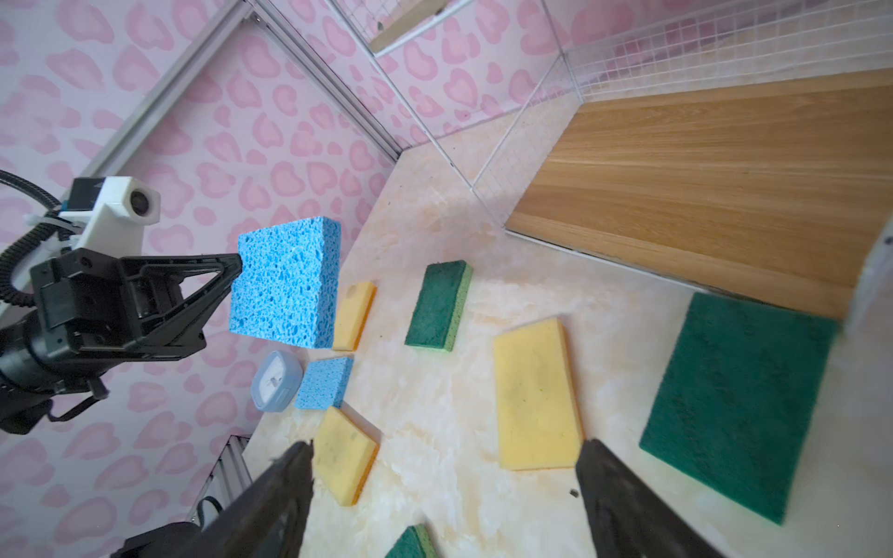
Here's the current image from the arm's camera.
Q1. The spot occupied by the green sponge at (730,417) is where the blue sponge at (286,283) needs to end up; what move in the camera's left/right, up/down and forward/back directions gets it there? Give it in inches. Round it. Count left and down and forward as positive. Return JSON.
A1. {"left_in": -11, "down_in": 3, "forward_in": -1}

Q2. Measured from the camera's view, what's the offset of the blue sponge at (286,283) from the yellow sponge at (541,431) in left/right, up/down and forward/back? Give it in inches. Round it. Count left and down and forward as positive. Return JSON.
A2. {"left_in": 7, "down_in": -4, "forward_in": -2}

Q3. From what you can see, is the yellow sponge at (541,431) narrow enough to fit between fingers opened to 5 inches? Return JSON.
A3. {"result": true}

